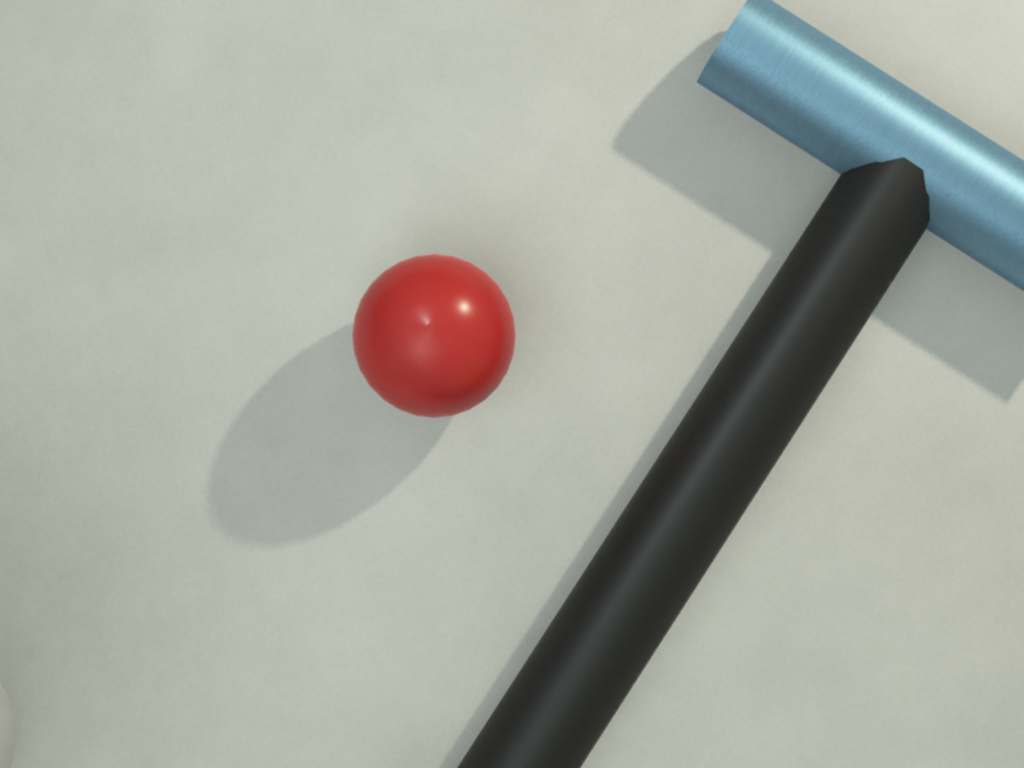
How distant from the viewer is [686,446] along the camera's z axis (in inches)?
16.58

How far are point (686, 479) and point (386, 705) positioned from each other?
9.5 centimetres

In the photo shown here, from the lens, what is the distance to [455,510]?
1.450 feet

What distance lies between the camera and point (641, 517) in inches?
16.52

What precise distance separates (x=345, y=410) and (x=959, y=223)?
15.8cm

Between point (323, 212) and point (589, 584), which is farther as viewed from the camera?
point (323, 212)

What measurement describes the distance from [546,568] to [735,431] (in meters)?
0.061

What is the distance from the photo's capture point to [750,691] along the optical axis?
43.9 centimetres

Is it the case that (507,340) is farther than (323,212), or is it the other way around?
(323,212)

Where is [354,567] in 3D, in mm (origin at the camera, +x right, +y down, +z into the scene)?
(-40, 46, 441)

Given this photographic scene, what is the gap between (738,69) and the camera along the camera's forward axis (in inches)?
16.77

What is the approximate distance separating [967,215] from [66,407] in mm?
228

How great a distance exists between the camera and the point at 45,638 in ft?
1.443

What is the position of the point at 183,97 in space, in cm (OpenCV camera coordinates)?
(-8.4, -7.3, 45.0)

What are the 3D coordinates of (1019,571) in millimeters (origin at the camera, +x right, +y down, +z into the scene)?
(127, 47, 441)

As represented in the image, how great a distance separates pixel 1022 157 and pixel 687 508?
12.9 cm

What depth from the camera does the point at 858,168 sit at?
1.403 ft

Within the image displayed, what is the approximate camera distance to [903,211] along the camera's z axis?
422mm

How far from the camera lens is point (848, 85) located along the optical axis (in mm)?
423

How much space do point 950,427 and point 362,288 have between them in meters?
0.153
